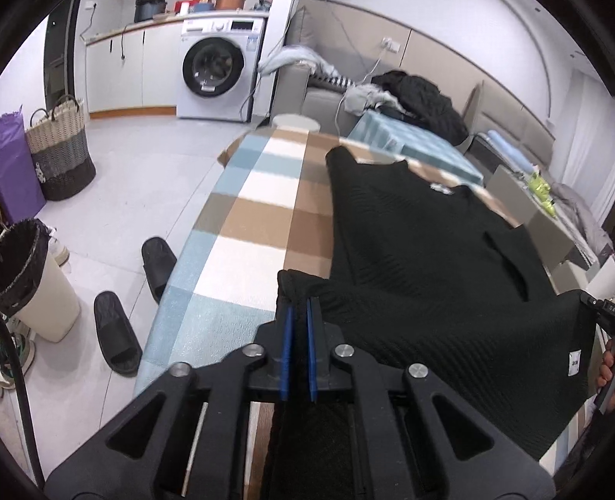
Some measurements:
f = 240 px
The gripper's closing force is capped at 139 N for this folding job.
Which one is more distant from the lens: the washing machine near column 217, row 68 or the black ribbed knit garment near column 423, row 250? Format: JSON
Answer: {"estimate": "washing machine"}
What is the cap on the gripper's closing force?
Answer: 139 N
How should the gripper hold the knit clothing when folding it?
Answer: Pinch an edge gently and avoid stretching it.
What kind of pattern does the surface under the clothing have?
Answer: It is a checked pattern in brown, white and light blue.
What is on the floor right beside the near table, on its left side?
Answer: A pair of dark slide sandals is on the floor next to the table.
